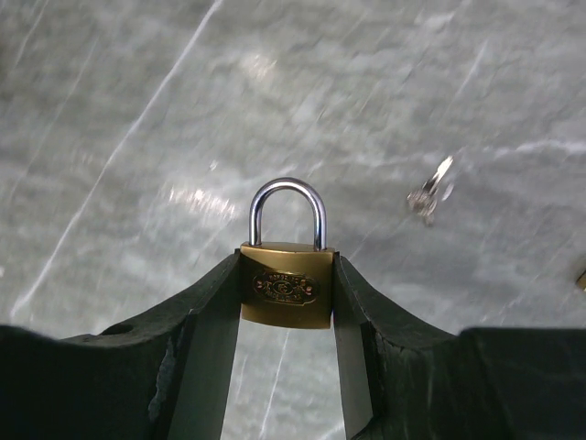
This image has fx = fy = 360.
### Depth to the spot at (396, 38), please. (Unit: cm) Round it.
18 cm

### Say how far the spot at (236, 143) is from the spot at (129, 63). (Unit: cm) Round it.
7 cm

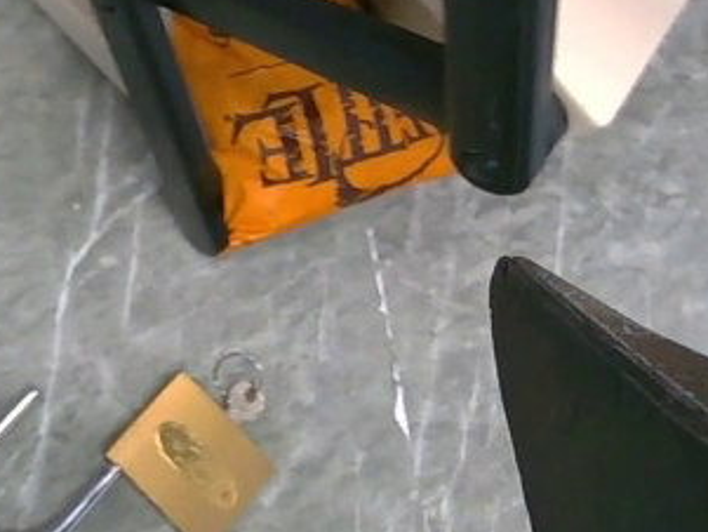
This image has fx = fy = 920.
### Depth to the spot at (556, 83), please. (Unit: cm) Round it.
25 cm

### Say how far the spot at (497, 24) is from the spot at (234, 231). (Unit: cm) Round it.
21 cm

